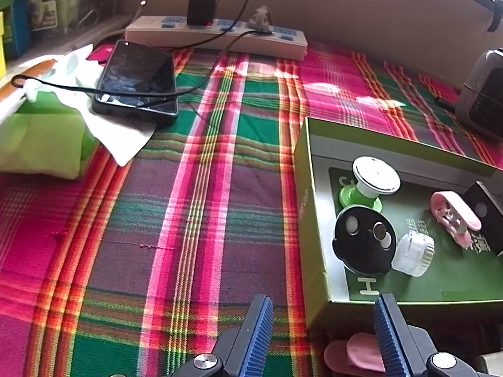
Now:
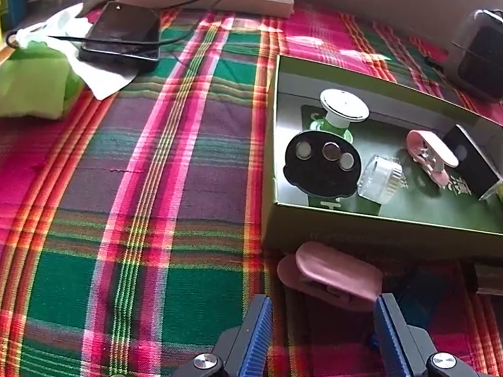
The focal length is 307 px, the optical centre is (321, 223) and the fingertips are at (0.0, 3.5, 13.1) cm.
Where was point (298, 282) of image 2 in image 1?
[344, 366]
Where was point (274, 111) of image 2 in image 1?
[312, 183]
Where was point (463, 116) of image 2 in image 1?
[481, 169]
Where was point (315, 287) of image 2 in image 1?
[360, 370]
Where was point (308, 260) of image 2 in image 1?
[357, 351]
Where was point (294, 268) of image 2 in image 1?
[342, 353]
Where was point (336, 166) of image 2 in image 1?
[378, 245]
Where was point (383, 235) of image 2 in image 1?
[420, 313]
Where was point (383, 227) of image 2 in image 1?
[423, 310]
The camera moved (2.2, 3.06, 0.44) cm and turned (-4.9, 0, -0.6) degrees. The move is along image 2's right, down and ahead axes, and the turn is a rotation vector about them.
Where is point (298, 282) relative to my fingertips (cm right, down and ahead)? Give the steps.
Match in image 1: (344, 366)
Lens distortion: too large to triangulate
Estimated depth ≈ 14.0 cm
Right of the camera = (x - centre x) · depth / focal length = (298 - 321) · 14.0 / 307 = -1.0 cm
Down from the camera = (y - centre y) · depth / focal length = (282 - 223) · 14.0 / 307 = 2.7 cm
Offset = (right, down, depth) - fingertips = (-1.0, 2.7, 14.0) - (0.0, 3.5, 13.1) = (-1.0, -0.8, 0.9) cm
If I closed now, would that point be between the fingertips? maybe
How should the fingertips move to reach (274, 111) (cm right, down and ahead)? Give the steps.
Match in image 1: (312, 183)
Lens distortion: too large to triangulate
Estimated depth ≈ 16.2 cm
Right of the camera ≈ -2.6 cm
Down from the camera ≈ -6.2 cm
Offset = (right, down, depth) - fingertips = (-2.6, -6.2, 16.2) - (0.0, 3.5, 13.1) = (-2.6, -9.7, 3.1) cm
If I closed now, would that point be between the fingertips? no
